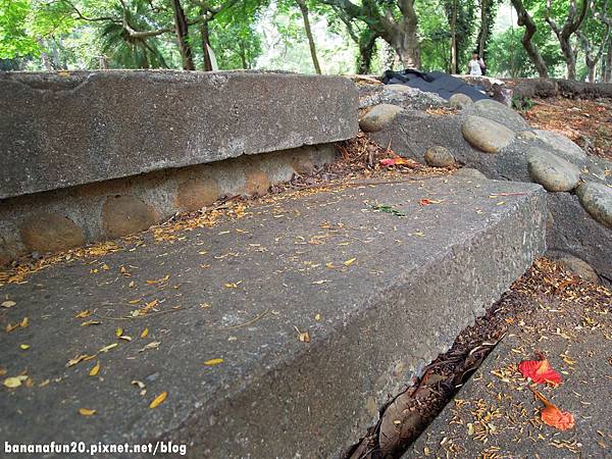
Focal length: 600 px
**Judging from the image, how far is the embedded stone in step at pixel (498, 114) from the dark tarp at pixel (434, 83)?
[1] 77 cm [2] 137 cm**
[2] 137 cm

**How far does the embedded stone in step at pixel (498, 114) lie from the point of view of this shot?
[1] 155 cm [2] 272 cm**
[2] 272 cm

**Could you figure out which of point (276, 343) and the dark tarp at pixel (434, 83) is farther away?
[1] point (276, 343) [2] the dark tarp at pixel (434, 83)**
[2] the dark tarp at pixel (434, 83)

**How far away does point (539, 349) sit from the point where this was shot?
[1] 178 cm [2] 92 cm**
[1] 178 cm

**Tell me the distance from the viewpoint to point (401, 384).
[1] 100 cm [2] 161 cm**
[2] 161 cm

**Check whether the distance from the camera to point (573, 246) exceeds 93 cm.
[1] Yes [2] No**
[1] Yes

